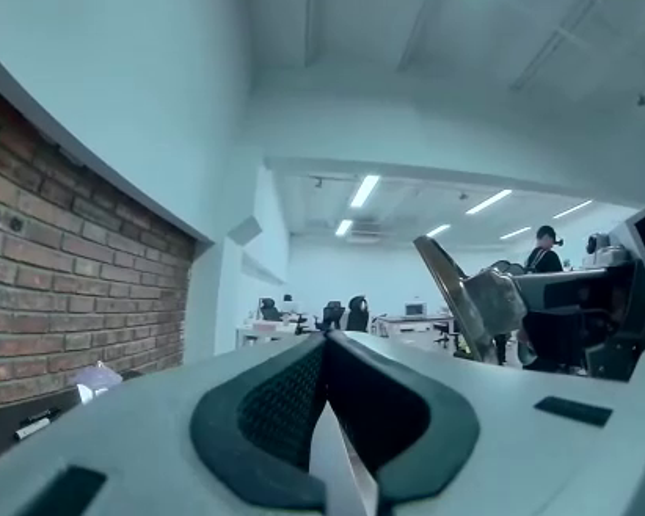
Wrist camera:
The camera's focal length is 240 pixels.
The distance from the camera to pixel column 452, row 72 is 2.0 m.
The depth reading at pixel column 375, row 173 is 1.9 m.
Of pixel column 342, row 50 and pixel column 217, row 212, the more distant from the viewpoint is pixel column 342, row 50.
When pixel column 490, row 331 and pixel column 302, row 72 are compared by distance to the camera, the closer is pixel column 490, row 331.
